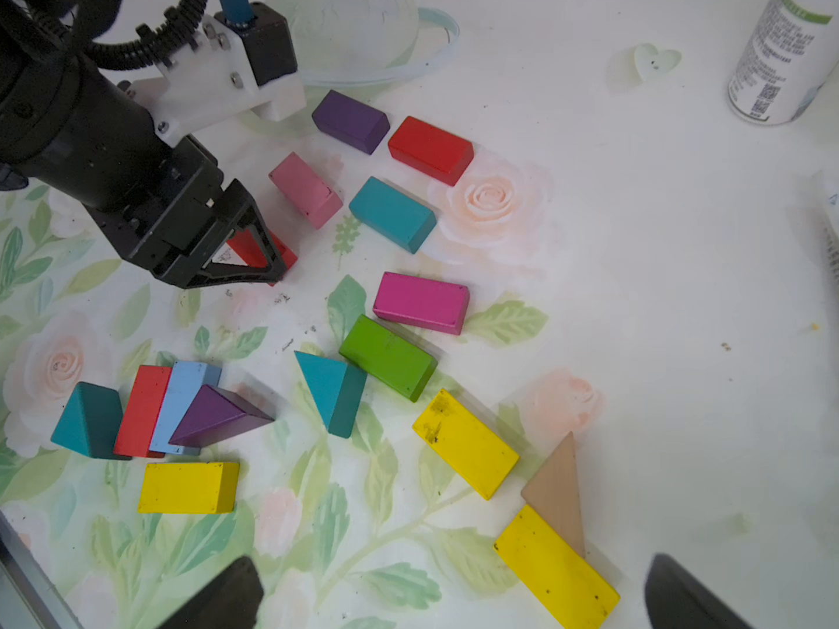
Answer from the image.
how much do we translate the arm in the plane normal to the approach direction to target the yellow rectangular block at column 555, row 573
(A) right by 5 cm, then up by 10 cm
(B) left by 5 cm, then down by 10 cm
(C) left by 5 cm, then up by 10 cm
(D) right by 5 cm, then down by 10 cm
Answer: (D)
what's the forward distance to the tan triangle at column 558, row 492 from the fingertips along the gripper's pointing direction
(A) 8 cm
(B) 17 cm
Answer: (A)
Depth to the yellow rectangular block at column 555, row 573, please.
(A) 9 cm
(B) 20 cm
Answer: (B)
The gripper must shift which way to line up with the tan triangle at column 558, row 492, left or right?
(A) right
(B) left
Answer: (A)
